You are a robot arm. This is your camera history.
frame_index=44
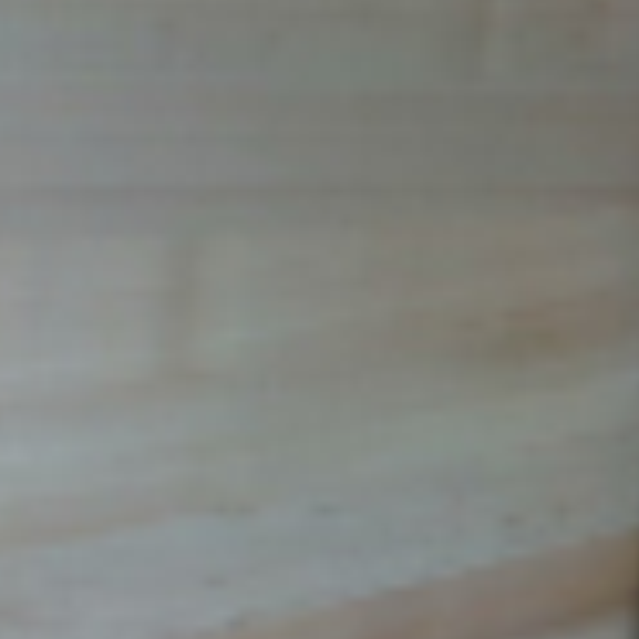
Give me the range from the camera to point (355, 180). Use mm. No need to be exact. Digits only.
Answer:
428
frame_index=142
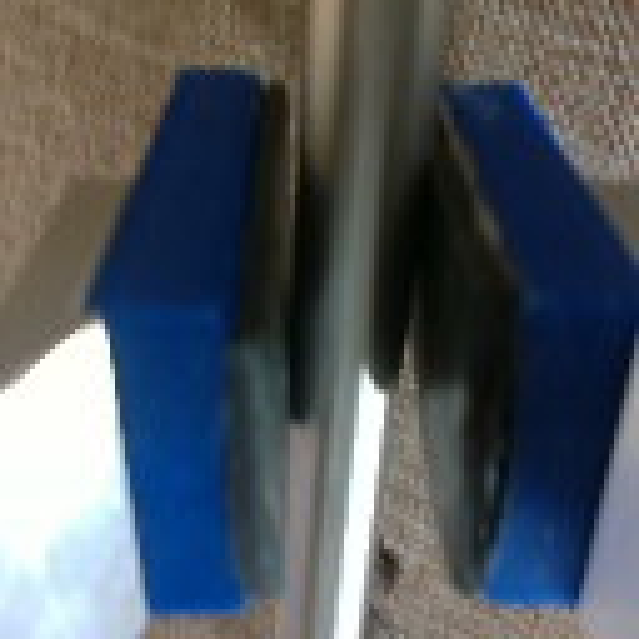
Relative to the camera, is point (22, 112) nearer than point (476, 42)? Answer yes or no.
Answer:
no
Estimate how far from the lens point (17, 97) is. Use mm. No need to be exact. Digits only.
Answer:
325
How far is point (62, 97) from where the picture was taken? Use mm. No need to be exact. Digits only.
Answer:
318
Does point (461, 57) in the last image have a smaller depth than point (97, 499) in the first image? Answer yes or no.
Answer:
yes
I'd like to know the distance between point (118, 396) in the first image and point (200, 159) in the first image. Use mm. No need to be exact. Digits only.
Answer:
62
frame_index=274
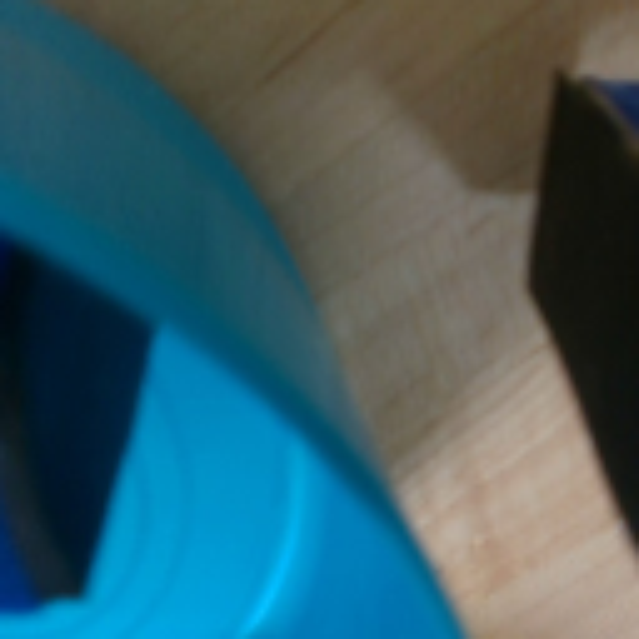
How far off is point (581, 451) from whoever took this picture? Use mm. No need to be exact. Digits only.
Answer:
112
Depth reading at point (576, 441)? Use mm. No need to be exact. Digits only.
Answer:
111
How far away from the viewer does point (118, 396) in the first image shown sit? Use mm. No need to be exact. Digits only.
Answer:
407
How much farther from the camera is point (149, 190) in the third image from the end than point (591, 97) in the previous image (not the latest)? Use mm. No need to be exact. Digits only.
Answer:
156
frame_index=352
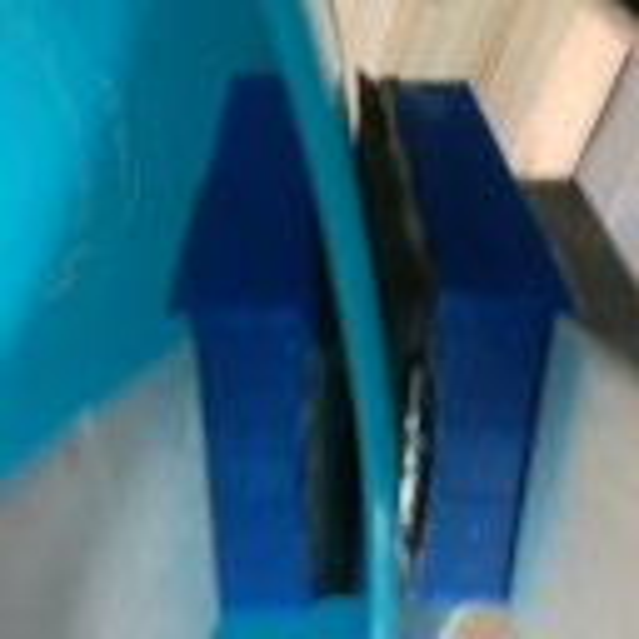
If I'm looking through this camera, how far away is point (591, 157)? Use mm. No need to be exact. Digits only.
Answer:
727
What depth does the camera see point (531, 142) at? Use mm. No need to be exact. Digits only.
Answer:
721
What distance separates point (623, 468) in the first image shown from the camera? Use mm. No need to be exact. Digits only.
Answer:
529
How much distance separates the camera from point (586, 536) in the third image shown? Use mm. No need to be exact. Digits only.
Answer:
121
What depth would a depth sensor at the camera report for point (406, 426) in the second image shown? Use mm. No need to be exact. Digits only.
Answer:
308
